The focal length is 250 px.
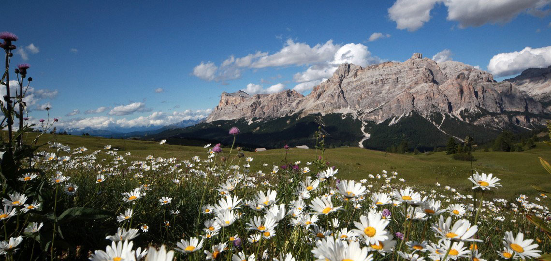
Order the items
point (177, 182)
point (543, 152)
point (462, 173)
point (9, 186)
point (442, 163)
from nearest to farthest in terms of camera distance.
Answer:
1. point (9, 186)
2. point (177, 182)
3. point (462, 173)
4. point (442, 163)
5. point (543, 152)

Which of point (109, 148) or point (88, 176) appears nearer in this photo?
point (88, 176)

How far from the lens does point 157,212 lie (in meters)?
4.06

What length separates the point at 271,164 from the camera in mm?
26156

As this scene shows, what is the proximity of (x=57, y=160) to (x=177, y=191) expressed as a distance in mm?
2239

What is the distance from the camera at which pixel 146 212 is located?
4027 mm

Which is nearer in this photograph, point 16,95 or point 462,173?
point 16,95

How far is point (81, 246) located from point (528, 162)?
51.3 meters

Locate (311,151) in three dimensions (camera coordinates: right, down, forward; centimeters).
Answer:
(608, 352, 4284)

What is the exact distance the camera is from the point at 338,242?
4.55 ft

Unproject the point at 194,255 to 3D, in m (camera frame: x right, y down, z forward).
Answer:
(-0.64, 0.99, 1.98)

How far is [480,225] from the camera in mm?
4195

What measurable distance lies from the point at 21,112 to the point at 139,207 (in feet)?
7.24

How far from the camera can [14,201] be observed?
2.63m

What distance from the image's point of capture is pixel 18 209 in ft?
8.71

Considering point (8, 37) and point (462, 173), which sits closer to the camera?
point (8, 37)

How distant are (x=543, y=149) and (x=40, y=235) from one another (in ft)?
332

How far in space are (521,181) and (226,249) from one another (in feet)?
104

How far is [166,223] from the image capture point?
3.78m

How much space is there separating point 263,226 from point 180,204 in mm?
2622

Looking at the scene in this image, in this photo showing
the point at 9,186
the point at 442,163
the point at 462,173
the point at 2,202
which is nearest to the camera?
the point at 2,202

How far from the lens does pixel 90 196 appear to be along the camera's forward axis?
4371 mm

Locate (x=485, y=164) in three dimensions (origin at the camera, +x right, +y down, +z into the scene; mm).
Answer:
(32996, 5290, 39406)
